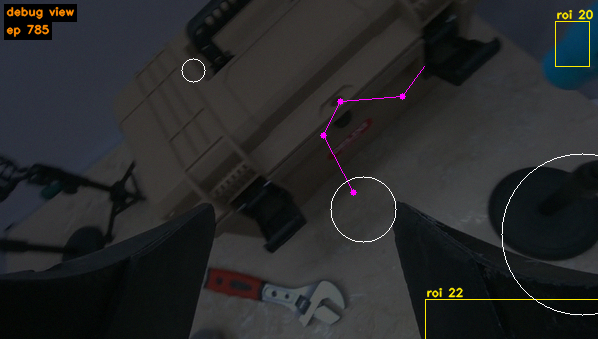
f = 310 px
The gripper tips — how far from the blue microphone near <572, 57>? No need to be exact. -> roughly 6 inches
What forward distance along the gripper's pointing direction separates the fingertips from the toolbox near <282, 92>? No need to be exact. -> roughly 7 inches
